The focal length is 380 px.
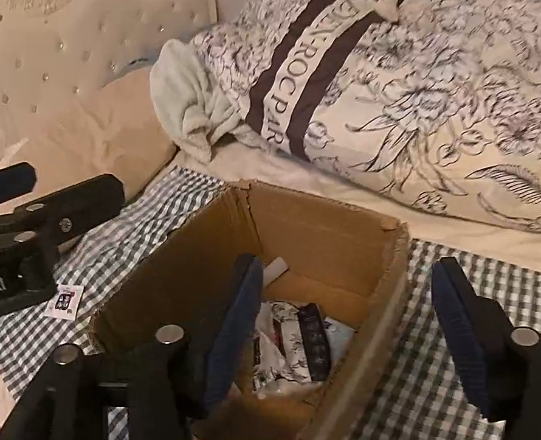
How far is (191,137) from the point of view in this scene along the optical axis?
76.4cm

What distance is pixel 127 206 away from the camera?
0.707 m

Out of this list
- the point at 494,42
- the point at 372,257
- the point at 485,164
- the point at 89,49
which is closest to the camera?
the point at 372,257

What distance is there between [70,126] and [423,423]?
2.759 feet

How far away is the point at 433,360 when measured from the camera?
1.246 feet

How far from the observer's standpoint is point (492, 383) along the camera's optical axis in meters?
0.075

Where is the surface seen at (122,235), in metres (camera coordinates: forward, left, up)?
(0.642, 0.268, -0.034)

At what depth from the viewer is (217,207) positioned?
1.460 feet

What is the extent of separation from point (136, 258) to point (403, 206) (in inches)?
17.61

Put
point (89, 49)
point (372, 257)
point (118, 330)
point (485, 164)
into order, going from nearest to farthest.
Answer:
point (118, 330) → point (372, 257) → point (485, 164) → point (89, 49)

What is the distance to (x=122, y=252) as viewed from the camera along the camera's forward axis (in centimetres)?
60.4

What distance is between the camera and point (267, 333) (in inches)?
15.73

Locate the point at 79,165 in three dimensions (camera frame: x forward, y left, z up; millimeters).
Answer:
(667, 380, 90)

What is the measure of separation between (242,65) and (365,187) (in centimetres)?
32.0

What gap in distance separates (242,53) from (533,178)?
21.91 inches

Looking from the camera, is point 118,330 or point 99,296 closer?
point 118,330

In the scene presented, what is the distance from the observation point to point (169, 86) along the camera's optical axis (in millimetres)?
777

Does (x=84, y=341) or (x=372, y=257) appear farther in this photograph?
(x=84, y=341)

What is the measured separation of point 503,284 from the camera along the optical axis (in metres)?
0.422

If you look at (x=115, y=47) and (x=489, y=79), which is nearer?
(x=489, y=79)

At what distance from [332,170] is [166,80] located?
1.465 feet

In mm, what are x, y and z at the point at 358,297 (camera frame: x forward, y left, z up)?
(462, -108, -101)

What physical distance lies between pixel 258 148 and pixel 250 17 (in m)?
0.371
